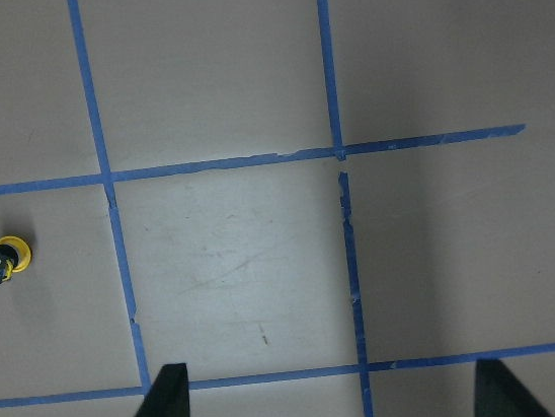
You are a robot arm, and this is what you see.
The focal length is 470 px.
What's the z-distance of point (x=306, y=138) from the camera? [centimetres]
47.0 centimeters, roughly.
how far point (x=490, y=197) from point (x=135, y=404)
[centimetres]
Around 44.6 centimeters.
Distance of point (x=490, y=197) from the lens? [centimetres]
It's 47.3 centimeters away.
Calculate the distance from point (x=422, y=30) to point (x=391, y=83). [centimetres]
Roughly 5.7 centimeters in a straight line.
